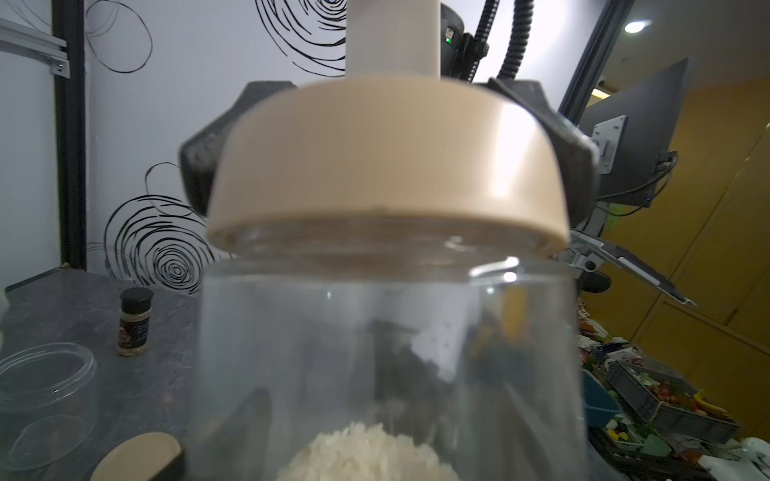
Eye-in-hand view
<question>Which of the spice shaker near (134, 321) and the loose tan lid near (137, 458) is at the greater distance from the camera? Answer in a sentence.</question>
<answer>Ranking the spice shaker near (134, 321) and the loose tan lid near (137, 458) by depth, the farther comes out as the spice shaker.</answer>
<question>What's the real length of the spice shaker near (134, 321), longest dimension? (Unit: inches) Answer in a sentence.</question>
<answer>The true length of the spice shaker near (134, 321), not its pixel size, is 4.5 in.</answer>
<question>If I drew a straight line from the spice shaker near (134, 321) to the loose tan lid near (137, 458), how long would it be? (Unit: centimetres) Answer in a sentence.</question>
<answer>The estimated distance from the loose tan lid near (137, 458) to the spice shaker near (134, 321) is 20.3 cm.</answer>
